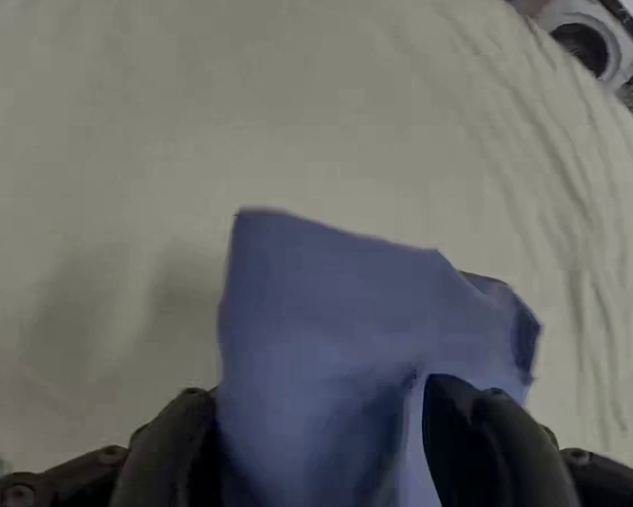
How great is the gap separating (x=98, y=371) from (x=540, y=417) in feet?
1.10

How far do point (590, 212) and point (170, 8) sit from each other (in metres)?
0.56

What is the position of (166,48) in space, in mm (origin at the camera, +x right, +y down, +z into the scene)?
(-128, -166, 214)

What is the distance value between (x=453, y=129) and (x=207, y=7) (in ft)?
0.89

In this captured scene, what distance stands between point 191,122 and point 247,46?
0.10 meters

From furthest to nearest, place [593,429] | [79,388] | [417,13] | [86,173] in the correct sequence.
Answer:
[417,13]
[593,429]
[86,173]
[79,388]

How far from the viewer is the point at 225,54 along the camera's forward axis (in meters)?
0.23

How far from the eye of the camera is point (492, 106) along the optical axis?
12.80 inches

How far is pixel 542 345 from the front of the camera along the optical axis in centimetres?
24.2

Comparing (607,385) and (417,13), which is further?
(417,13)

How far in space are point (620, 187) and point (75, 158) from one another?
0.76m

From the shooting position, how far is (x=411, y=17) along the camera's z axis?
337 millimetres

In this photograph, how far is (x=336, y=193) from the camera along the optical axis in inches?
8.73

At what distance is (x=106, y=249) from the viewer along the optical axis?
0.543ft

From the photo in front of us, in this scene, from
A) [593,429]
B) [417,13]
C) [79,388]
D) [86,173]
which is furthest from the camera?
[417,13]

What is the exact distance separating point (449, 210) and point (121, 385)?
0.857 ft

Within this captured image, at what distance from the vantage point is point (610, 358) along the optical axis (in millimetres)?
272

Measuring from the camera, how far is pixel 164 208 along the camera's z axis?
183mm

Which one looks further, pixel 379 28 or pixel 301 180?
pixel 379 28

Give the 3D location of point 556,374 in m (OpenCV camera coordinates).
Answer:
(0.226, 0.120, 0.238)

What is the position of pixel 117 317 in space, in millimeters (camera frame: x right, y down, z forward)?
(-111, 37, 158)

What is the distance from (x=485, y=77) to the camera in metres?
0.34

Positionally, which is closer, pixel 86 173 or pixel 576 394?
pixel 86 173
